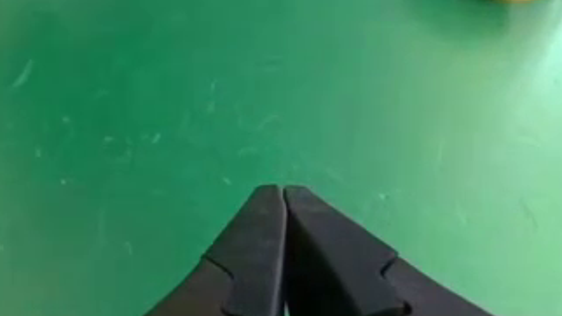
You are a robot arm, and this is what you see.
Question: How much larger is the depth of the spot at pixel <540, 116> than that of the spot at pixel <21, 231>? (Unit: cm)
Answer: 13.6

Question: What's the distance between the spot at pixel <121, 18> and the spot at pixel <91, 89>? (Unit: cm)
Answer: 4.4

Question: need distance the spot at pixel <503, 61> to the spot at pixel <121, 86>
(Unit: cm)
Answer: 23.2

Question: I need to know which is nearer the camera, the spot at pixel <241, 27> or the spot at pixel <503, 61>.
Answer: spot at pixel <241, 27>

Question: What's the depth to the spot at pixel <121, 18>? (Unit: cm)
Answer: 25.8

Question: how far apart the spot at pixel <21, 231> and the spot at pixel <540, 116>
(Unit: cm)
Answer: 28.4

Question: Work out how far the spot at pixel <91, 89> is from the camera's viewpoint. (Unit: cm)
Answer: 23.5

